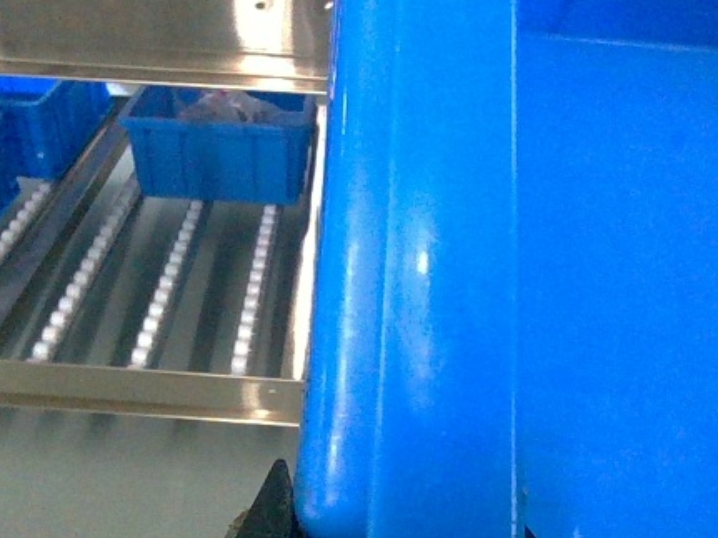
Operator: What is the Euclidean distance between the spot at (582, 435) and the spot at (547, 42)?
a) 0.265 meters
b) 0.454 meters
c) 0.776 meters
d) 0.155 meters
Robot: d) 0.155 meters
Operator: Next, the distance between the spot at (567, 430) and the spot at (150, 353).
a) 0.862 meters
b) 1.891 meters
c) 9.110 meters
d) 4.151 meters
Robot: a) 0.862 meters
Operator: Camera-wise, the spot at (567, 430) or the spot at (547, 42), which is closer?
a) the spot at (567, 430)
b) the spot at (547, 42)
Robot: a) the spot at (567, 430)
